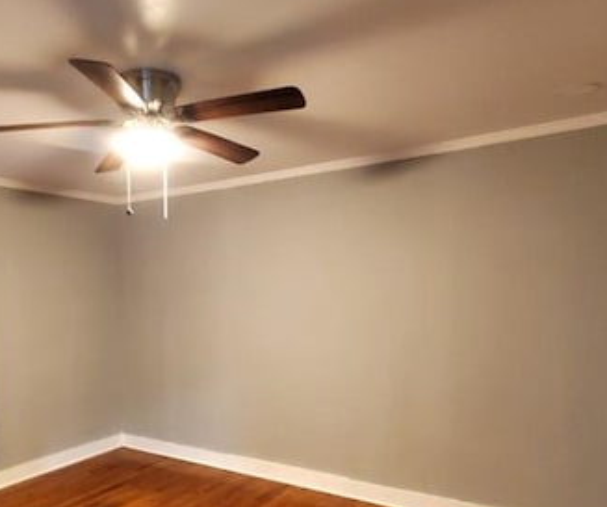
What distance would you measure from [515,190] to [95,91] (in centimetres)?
232

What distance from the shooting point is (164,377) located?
437 cm

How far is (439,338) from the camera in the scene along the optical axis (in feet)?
11.1

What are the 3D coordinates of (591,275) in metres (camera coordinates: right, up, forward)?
(1.50, -0.16, 3.07)

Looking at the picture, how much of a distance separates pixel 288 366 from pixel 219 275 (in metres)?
0.93

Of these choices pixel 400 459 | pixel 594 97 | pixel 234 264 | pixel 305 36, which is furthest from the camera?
pixel 234 264

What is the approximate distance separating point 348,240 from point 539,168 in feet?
3.79

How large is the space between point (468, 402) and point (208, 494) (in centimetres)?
186

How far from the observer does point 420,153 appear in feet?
11.6

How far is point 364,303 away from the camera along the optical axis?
11.8 feet

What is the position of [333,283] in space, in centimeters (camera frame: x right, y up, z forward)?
(18, -24, 372)

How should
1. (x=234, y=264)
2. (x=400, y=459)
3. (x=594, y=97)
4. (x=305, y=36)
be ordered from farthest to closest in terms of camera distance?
(x=234, y=264) → (x=400, y=459) → (x=594, y=97) → (x=305, y=36)

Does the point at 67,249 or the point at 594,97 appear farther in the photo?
the point at 67,249

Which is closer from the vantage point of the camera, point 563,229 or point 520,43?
point 520,43

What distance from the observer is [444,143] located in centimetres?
344

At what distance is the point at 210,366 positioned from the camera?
13.7ft

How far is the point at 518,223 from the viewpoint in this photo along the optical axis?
3256 mm

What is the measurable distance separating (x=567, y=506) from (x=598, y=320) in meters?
1.05

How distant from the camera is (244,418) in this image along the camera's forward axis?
398 centimetres

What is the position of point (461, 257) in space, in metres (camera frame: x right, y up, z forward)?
(0.92, -0.06, 3.37)

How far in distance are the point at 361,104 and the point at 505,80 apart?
607 millimetres

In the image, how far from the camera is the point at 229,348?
4097 mm
